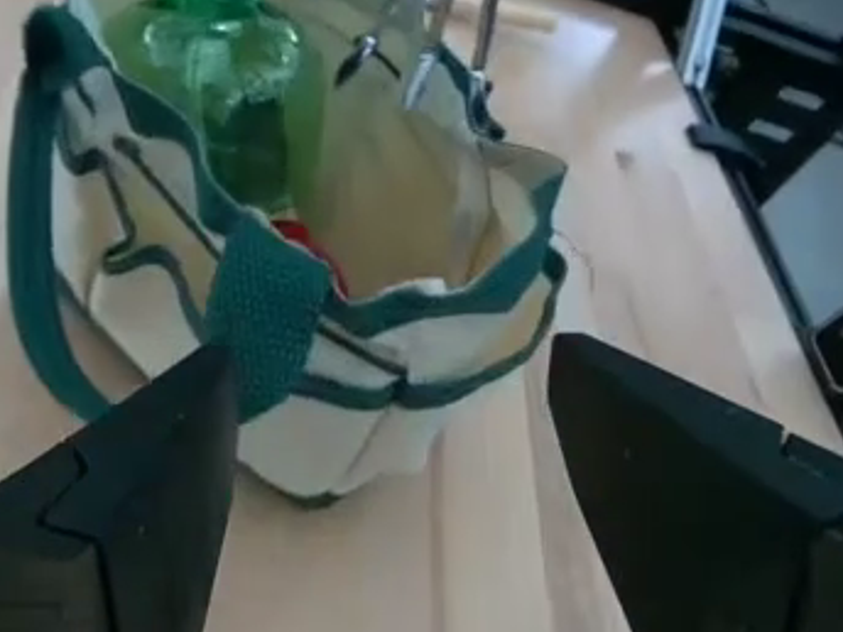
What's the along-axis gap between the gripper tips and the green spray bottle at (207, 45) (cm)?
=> ~17.1 cm
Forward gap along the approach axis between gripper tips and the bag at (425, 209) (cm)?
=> ~18.4 cm
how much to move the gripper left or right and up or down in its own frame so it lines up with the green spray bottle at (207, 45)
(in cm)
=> 4.6 cm left, 2.2 cm up
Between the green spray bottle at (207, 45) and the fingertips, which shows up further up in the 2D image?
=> the green spray bottle at (207, 45)
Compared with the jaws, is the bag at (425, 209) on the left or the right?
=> right
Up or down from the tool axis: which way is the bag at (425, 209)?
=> down
